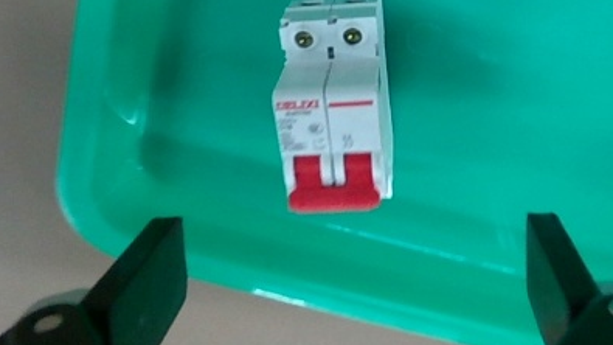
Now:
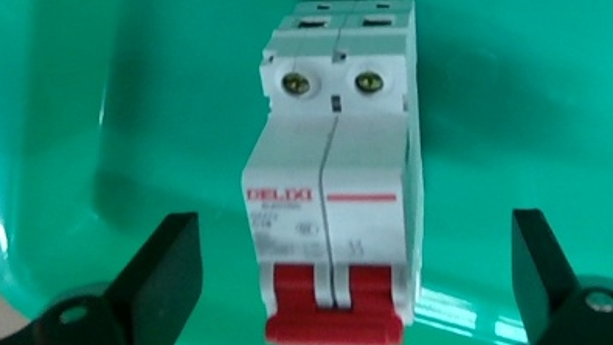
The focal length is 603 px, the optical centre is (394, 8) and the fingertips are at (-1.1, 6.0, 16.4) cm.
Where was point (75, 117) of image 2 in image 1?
[136, 84]
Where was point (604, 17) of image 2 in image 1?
out of view
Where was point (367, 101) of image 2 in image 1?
[351, 50]
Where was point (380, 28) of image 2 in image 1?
[358, 3]
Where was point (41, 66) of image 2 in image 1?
[117, 42]
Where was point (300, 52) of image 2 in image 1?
[305, 18]
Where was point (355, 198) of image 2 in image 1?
[347, 104]
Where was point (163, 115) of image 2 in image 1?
[198, 84]
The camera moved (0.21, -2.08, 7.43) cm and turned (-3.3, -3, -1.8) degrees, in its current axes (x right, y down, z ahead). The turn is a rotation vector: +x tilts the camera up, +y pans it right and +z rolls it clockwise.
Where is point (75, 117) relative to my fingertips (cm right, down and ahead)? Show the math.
Match in image 1: (136, 84)
Lens distortion: small
Without the rotation = (136, 84) rotated by (3.3, 3, 1.8) degrees = (172, 40)
Disparity in x = 172 - 75 = 97 px
Pixels from centre = 172 - 394 = -222 px
Depth = (focal length * move right - pixels from centre * move ahead) / disparity = (603 * 0.21 - (-222) * 7.43) / 97 = (126.63 - (-1649.46)) / 97 = 1776.09 / 97 = 18.3 cm
Right of the camera ≈ -9.8 cm
Down from the camera ≈ 3.3 cm
Offset = (right, down, depth) - fingertips = (-9.8, 3.3, 18.3) - (-1.1, 6.0, 16.4) = (-8.7, -2.7, 1.9) cm
Is that point where the fingertips would close? no
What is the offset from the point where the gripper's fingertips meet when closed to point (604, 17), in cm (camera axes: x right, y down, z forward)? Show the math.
Match in image 1: out of view, so can't triangulate
Depth ≈ 17.8 cm
Right of the camera = (x - centre x) * depth / focal length = (604 - 394) * 17.8 / 603 = 6.2 cm
Down from the camera = (y - centre y) * depth / focal length = (17 - 8) * 17.8 / 603 = 0.3 cm
Offset = (right, down, depth) - fingertips = (6.2, 0.3, 17.8) - (-1.1, 6.0, 16.4) = (7.3, -5.7, 1.4) cm
Is that point where the fingertips would close? no
